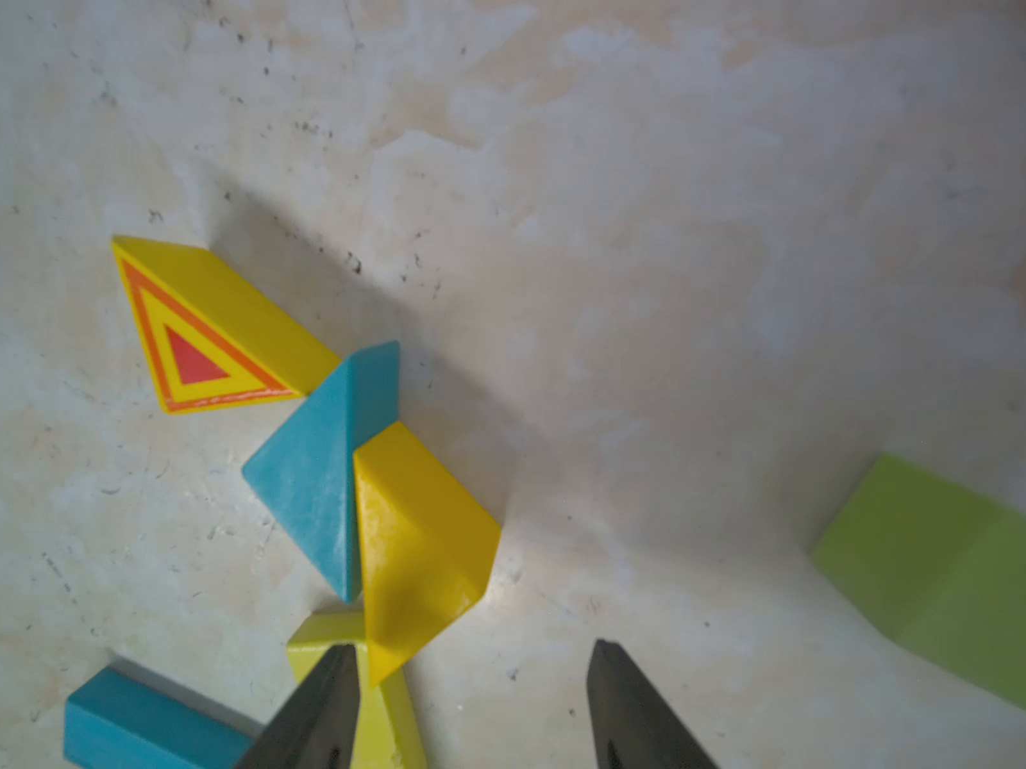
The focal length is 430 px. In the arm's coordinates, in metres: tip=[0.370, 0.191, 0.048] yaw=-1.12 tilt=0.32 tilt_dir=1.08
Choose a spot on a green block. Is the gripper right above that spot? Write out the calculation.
Green block: pixel (961, 578)
Spot straight below the gripper: (501, 567)
Error right in the picture ~ 0.087 m
Error up in the picture ~ 0.026 m (measured parallel to the ground, though from here the point appears below the landing spot)
Picture right, in the arm's axes = (cos(yaw), sin(yaw)) = (cos(-1.12), sin(-1.12)) = (0.436, -0.900)
Picture up, in the arm's axes = (-sin(yaw), cos(yaw)) = (0.900, 0.436)
Move = error right * picture right + error up * picture up = 0.087 * (0.436, -0.900) + 0.026 * (0.900, 0.436) = (0.061, -0.067) m
Target = tip + move = (0.370, 0.191) + (0.061, -0.067) = (0.431, 0.124) m
Distance to move = sqrt(0.061**2 + (-0.067)**2) = 0.091 m
Lined up (within 0.02 m)? 0.091 >= 0.02, so no
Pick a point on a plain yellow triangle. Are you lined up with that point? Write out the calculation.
Plain yellow triangle: pixel (423, 546)
Spot straight below the gripper: (501, 567)
Error right in the picture ~ -0.015 m
Error up in the picture ~ 0.020 m
Picture right, in the arm's axes = (cos(yaw), sin(yaw)) = (cos(-1.12), sin(-1.12)) = (0.436, -0.900)
Picture up, in the arm's axes = (-sin(yaw), cos(yaw)) = (0.900, 0.436)
Move = error right * picture right + error up * picture up = -0.015 * (0.436, -0.900) + 0.020 * (0.900, 0.436) = (0.011, 0.022) m
Target = tip + move = (0.370, 0.191) + (0.011, 0.022) = (0.381, 0.213) m
Distance to move = sqrt(0.011**2 + 0.022**2) = 0.025 m
Lined up (within 0.02 m)? 0.025 >= 0.02, so no
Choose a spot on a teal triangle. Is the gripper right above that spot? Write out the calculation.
Teal triangle: pixel (308, 479)
Spot straight below the gripper: (501, 567)
Error right in the picture ~ -0.043 m
Error up in the picture ~ 0.033 m
Picture right, in the arm's axes = (cos(yaw), sin(yaw)) = (cos(-1.12), sin(-1.12)) = (0.436, -0.900)
Picture up, in the arm's axes = (-sin(yaw), cos(yaw)) = (0.900, 0.436)
Move = error right * picture right + error up * picture up = -0.043 * (0.436, -0.900) + 0.033 * (0.900, 0.436) = (0.011, 0.053) m
Target = tip + move = (0.370, 0.191) + (0.011, 0.053) = (0.381, 0.244) m
Distance to move = sqrt(0.011**2 + 0.053**2) = 0.054 m
Lined up (within 0.02 m)? 0.054 >= 0.02, so no
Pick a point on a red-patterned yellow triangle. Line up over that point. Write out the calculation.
Red-patterned yellow triangle: pixel (202, 341)
Spot straight below the gripper: (501, 567)
Error right in the picture ~ -0.070 m
Error up in the picture ~ 0.062 m
Picture right, in the arm's axes = (cos(yaw), sin(yaw)) = (cos(-1.12), sin(-1.12)) = (0.436, -0.900)
Picture up, in the arm's axes = (-sin(yaw), cos(yaw)) = (0.900, 0.436)
Move = error right * picture right + error up * picture up = -0.070 * (0.436, -0.900) + 0.062 * (0.900, 0.436) = (0.025, 0.090) m
Target = tip + move = (0.370, 0.191) + (0.025, 0.090) = (0.395, 0.281) m
Distance to move = sqrt(0.025**2 + 0.090**2) = 0.093 m
Lined up before the move (within 0.02 m)? 0.093 >= 0.02, so no
